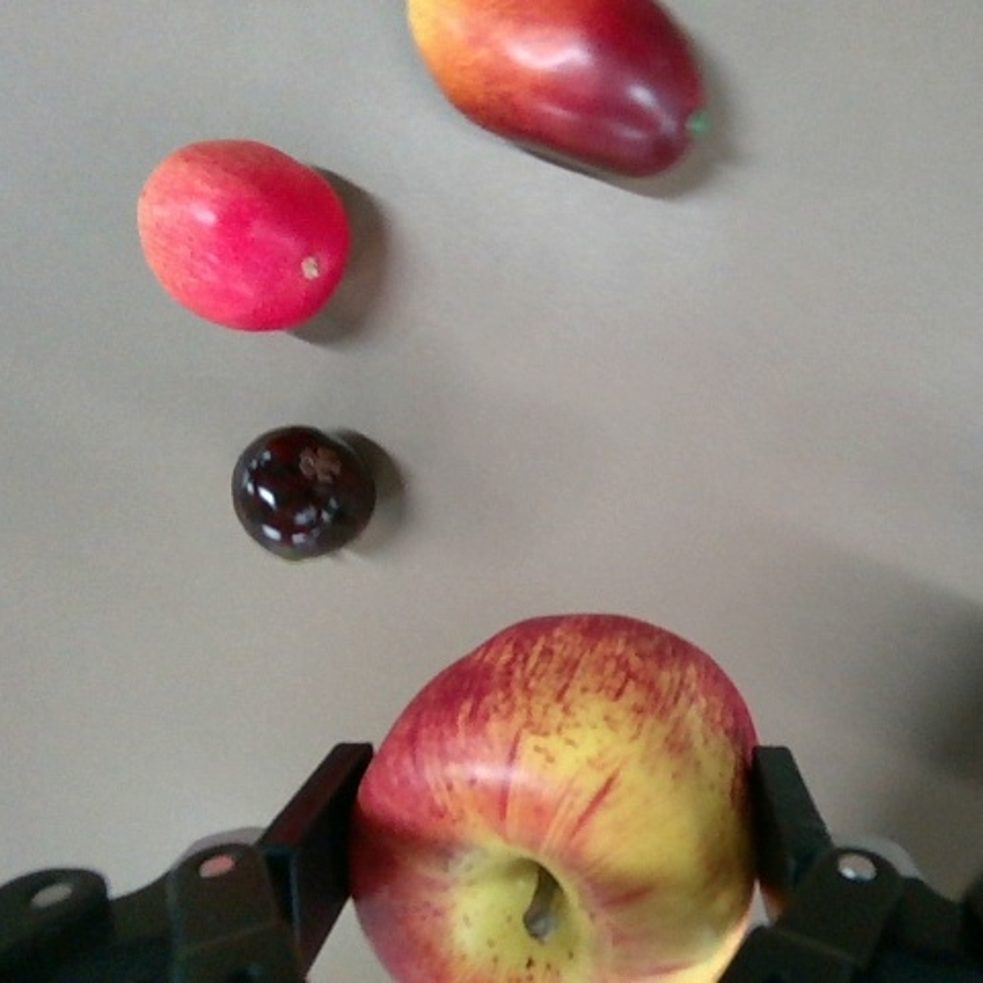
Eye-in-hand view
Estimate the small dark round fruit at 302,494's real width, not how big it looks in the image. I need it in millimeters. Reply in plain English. Measured across, the small dark round fruit at 302,494 comes to 57 millimeters.
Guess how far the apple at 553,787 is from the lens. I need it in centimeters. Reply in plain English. The z-distance from the camera to the apple at 553,787 is 12 centimeters.
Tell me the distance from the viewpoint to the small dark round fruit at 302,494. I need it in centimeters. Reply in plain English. From the lens, the small dark round fruit at 302,494 is about 34 centimeters away.
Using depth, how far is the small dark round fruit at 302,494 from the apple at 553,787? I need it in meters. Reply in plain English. The distance separating the small dark round fruit at 302,494 and the apple at 553,787 is roughly 0.25 meters.
